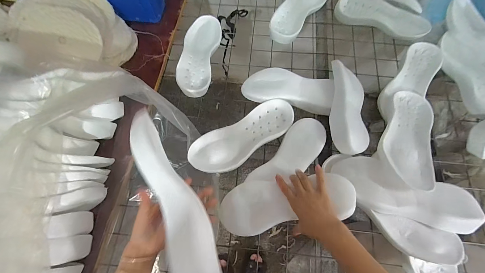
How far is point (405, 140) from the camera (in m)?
0.489
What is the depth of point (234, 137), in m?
0.562
